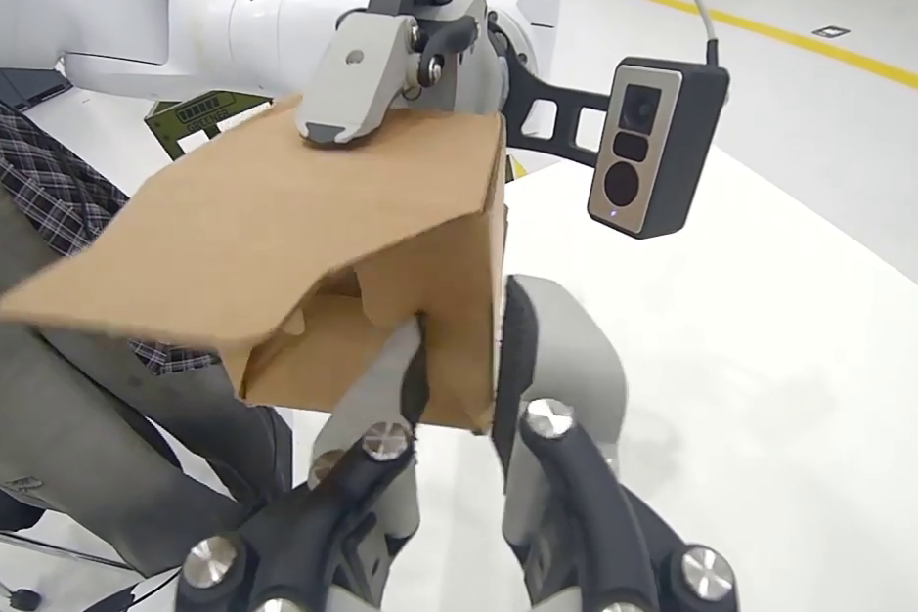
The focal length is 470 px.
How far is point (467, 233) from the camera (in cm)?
11.3
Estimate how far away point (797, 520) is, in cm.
30.5
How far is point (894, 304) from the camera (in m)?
0.379
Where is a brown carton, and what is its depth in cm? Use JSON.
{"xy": [267, 249], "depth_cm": 9.4}
